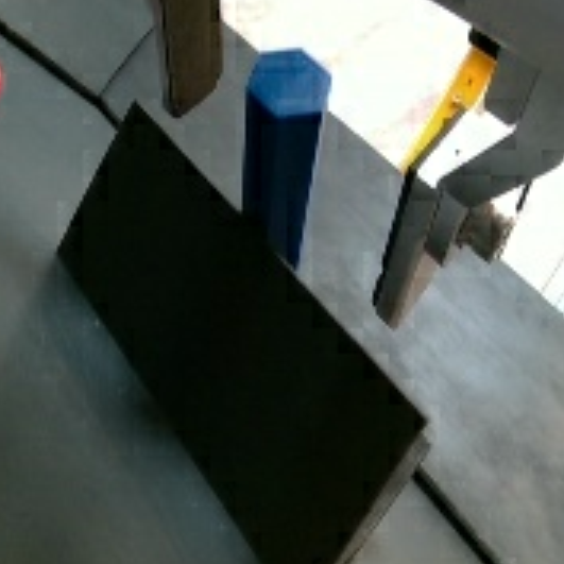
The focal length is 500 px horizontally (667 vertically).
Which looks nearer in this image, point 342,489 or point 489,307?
point 342,489

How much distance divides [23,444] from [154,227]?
2.88 inches

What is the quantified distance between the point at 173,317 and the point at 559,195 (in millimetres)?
503

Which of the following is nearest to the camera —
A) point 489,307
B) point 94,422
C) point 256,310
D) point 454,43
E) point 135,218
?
point 94,422

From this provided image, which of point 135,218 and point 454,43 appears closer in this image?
point 135,218

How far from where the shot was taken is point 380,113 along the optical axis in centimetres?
61.0

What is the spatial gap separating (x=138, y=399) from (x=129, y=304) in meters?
0.026

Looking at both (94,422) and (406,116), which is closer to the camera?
(94,422)

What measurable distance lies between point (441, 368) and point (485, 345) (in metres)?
0.046

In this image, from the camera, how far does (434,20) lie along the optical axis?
60.3cm

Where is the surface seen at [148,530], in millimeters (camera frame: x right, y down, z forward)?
(-28, 39, 104)

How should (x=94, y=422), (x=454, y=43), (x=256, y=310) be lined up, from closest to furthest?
(x=94, y=422) → (x=256, y=310) → (x=454, y=43)

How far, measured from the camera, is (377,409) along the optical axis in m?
0.124

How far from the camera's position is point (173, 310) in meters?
0.150

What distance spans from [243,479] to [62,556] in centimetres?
5.9

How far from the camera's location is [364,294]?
41.1cm

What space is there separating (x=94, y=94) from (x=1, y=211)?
0.355m

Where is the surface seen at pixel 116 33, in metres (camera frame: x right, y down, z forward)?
(-0.172, -0.194, 0.507)

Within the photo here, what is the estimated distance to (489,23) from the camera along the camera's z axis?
0.227 feet

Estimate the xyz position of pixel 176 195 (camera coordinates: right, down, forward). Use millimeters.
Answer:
(-33, -20, 155)

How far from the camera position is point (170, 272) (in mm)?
152

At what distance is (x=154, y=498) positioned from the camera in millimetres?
113

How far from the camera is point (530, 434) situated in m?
0.366
